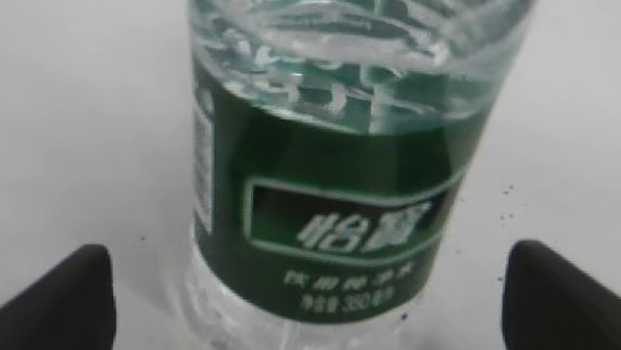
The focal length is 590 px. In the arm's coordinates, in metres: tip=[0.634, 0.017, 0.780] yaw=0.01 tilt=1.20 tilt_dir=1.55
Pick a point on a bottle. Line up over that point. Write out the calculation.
Bottle: at (318, 234)
Spot straight below the gripper: (310, 287)
Error right in the picture ≈ -0.001 m
Error up in the picture ≈ -0.004 m
Picture right, in the arm's axes = (cos(yaw), sin(yaw)) = (cos(0.01), sin(0.01)) = (1.000, 0.010)
Picture up, in the arm's axes = (-sin(yaw), cos(yaw)) = (-0.010, 1.000)
Move = error right · picture right + error up · picture up = -0.001 · (1.000, 0.010) + (-0.004) · (-0.010, 1.000) = (-0.001, -0.004) m
Goal = tip + move = (0.634, 0.017) + (-0.001, -0.004) = (0.633, 0.013) m
Length of the move = √((-0.001)² + (-0.004)²) = 0.004 m
Lined up already (within 0.02 m)? 0.004 < 0.02, so yes
